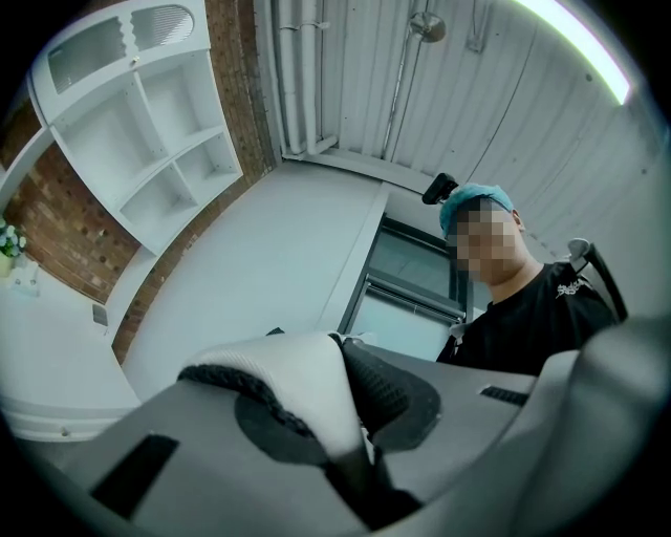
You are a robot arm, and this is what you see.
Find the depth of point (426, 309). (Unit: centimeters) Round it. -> 107
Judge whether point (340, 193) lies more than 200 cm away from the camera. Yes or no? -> No
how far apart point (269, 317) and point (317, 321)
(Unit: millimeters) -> 229
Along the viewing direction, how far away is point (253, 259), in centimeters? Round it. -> 86
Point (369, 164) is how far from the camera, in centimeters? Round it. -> 126
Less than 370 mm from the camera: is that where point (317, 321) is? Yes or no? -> No
